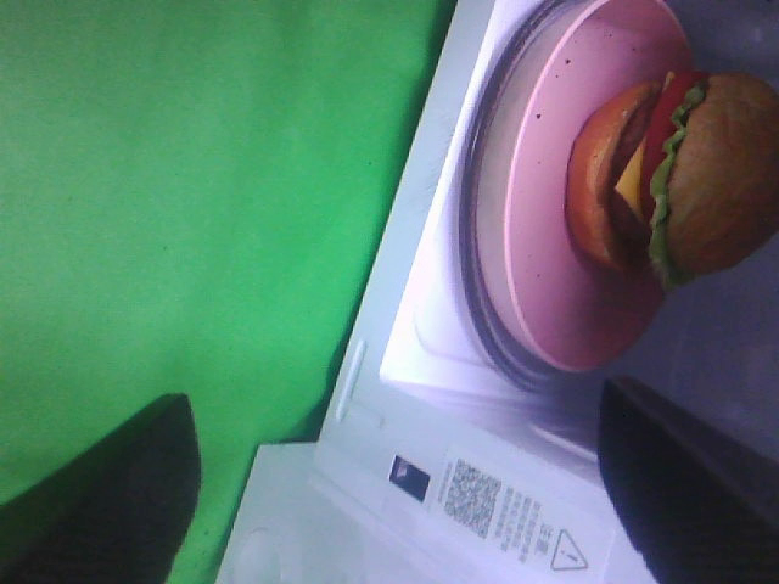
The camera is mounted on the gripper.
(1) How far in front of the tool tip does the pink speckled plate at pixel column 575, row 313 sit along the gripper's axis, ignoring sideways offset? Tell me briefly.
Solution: Approximately 22 centimetres.
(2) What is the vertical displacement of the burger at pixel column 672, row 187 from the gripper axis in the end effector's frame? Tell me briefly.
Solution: Target offset 1 centimetre up.
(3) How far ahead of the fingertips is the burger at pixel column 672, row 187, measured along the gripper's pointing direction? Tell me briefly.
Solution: About 19 centimetres along the axis.
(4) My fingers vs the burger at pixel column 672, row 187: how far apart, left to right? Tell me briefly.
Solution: Looks like 13 centimetres to the right.
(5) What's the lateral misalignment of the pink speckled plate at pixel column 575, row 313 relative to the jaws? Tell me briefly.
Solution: I'd say 11 centimetres to the right.
